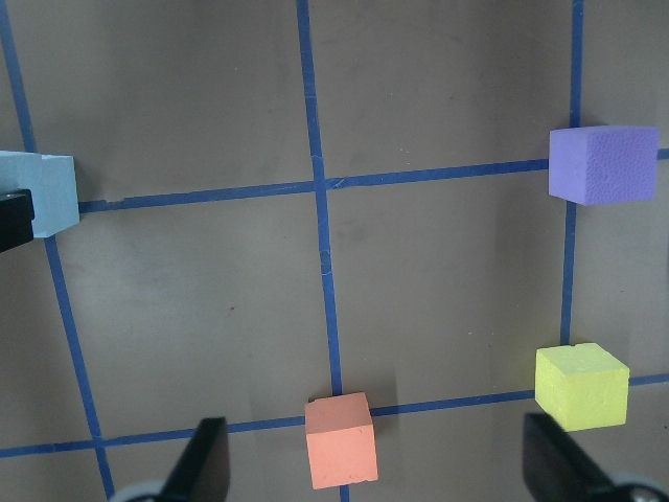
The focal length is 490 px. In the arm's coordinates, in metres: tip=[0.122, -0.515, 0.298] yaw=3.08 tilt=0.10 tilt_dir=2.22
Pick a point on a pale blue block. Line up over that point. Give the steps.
Pale blue block: pixel (47, 175)
Where the gripper would land: (328, 252)
Error right in the picture ≈ -0.219 m
Error up in the picture ≈ 0.079 m
Picture right, in the arm's axes = (cos(yaw), sin(yaw)) = (cos(3.08), sin(3.08)) = (-0.998, 0.062)
Picture up, in the arm's axes = (-sin(yaw), cos(yaw)) = (-0.062, -0.998)
Move = error right × picture right + error up × picture up = -0.219 × (-0.998, 0.062) + 0.079 × (-0.062, -0.998) = (0.214, -0.092) m
Goal = tip + move = (0.122, -0.515) + (0.214, -0.092) = (0.336, -0.607) m
Distance to move = √(0.214² + (-0.092)²) = 0.233 m
Lined up already (within 0.02 m)? 0.233 ≥ 0.02, so no
